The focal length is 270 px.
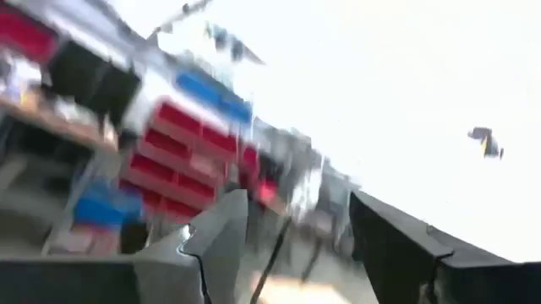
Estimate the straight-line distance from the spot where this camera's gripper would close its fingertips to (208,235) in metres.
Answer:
0.05

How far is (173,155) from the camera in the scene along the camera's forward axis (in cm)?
322.6

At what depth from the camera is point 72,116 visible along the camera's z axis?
1.94m

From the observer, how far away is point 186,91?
3.36 meters

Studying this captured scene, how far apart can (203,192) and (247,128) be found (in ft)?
3.30

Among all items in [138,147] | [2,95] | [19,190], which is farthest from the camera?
[138,147]

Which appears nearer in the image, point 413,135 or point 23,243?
point 23,243

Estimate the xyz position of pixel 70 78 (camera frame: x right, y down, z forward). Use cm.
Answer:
(-229.9, -85.9, 308.0)

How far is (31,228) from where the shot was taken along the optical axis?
2101 mm

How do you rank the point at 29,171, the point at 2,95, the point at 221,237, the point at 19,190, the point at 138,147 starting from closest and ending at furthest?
the point at 221,237, the point at 2,95, the point at 19,190, the point at 29,171, the point at 138,147

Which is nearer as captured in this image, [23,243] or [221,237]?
[221,237]

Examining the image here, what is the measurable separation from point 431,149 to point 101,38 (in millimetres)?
4667

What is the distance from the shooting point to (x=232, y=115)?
11.760 feet

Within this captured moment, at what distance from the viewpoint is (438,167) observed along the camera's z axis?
3.73 metres

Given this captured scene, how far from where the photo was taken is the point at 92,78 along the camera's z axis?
3.18 m

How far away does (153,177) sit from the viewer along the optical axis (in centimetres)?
311.7

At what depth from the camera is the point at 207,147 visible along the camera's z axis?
134.66 inches

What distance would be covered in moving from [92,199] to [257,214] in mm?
2434

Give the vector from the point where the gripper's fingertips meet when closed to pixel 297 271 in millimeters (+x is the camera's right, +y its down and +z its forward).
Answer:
(336, 1557, 3511)

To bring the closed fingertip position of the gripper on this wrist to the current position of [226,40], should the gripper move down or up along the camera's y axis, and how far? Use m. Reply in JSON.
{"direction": "up", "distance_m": 1.619}

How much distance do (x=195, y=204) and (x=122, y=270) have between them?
3542mm

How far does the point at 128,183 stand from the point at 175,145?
66.0 cm

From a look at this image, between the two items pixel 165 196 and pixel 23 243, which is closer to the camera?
pixel 23 243

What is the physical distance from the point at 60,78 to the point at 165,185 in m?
1.66

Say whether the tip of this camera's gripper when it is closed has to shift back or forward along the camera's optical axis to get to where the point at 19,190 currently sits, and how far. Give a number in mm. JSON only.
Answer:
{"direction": "forward", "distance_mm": 1868}

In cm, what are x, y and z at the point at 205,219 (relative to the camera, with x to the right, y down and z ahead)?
(-1.8, 1.9, 7.6)

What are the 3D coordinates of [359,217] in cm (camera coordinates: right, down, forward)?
(3.0, 2.2, 9.4)
